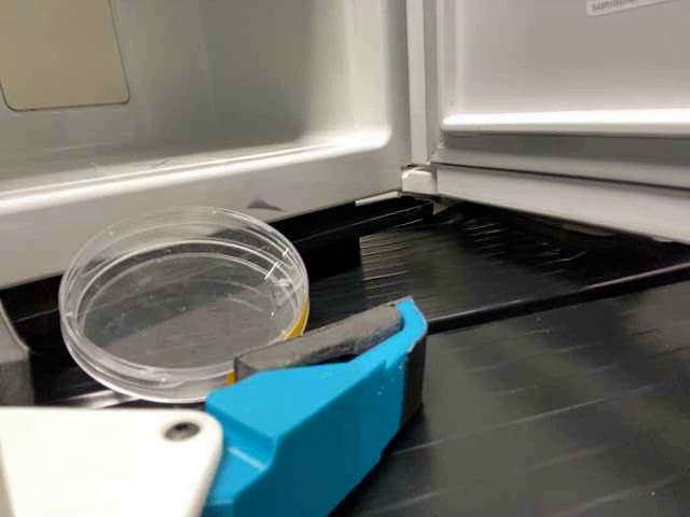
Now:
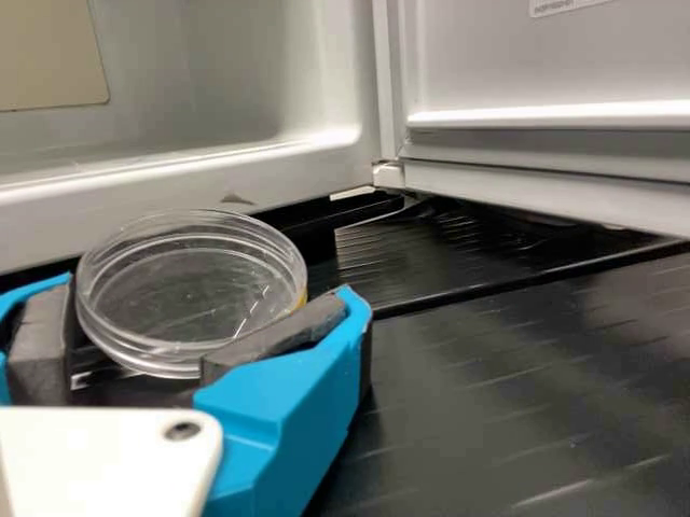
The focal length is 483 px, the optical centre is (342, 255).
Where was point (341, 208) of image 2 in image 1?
[367, 215]
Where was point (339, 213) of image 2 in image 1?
[365, 220]
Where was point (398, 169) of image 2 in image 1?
[429, 174]
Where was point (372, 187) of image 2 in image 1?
[399, 193]
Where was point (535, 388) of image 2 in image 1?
[599, 421]
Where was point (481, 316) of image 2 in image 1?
[527, 335]
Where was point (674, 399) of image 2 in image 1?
out of view
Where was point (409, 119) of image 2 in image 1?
[444, 122]
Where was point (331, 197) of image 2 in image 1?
[357, 203]
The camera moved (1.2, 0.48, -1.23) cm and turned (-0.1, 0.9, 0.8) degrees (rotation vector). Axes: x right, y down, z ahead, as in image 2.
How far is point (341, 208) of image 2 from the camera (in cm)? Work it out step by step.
In image 1: (367, 215)
Lens distortion: small
With the camera's turn undone = (367, 215) rotated by (0.1, -0.9, -0.8) degrees = (359, 214)
Parallax in x = 359 - 341 = 18 px
Pixels from centre = 359 - 342 = 17 px
Depth = (focal length × move right - pixels from centre × move ahead) / parallax = (483 × 1.2 - 17 × (-1.23)) / 18 = (579.6 - (-20.91)) / 18 = 600.51 / 18 = 33.4 cm
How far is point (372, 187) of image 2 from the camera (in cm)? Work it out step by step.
In image 1: (399, 193)
Lens distortion: small
With the camera's turn undone = (399, 193) rotated by (0.1, -0.9, -0.8) degrees = (390, 192)
Parallax in x = 390 - 372 = 18 px
Pixels from centre = 390 - 342 = 48 px
Depth = (focal length × move right - pixels from centre × move ahead) / parallax = (483 × 1.2 - 48 × (-1.23)) / 18 = (579.6 - (-59.04)) / 18 = 638.64 / 18 = 35.5 cm
